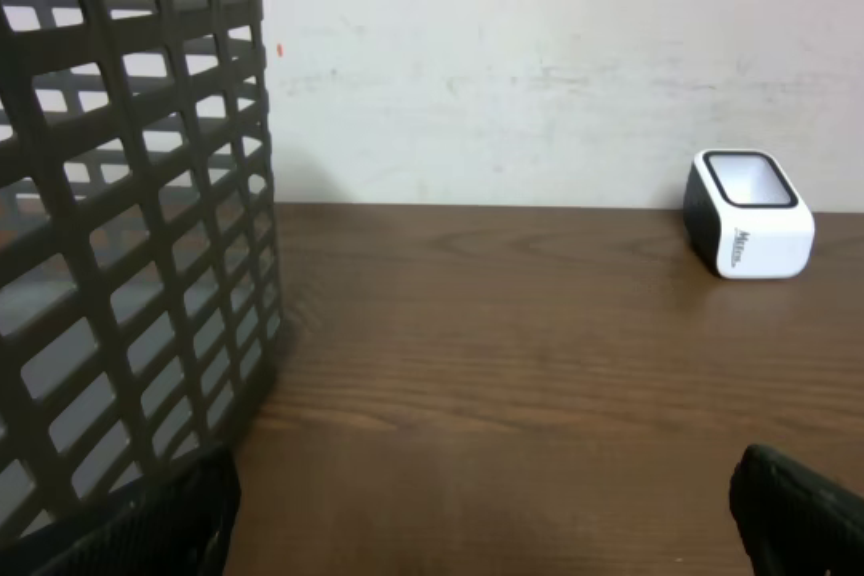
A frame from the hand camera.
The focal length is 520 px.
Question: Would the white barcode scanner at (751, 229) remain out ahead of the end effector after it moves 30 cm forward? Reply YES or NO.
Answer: YES

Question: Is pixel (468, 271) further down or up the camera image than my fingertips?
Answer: up

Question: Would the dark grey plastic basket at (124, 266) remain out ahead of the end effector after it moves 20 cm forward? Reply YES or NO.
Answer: NO

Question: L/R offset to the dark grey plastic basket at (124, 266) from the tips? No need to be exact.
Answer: left by 13 cm

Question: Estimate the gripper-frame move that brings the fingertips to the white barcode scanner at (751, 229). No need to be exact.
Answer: right by 24 cm, down by 8 cm and forward by 36 cm

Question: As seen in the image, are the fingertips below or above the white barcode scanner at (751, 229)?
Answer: below

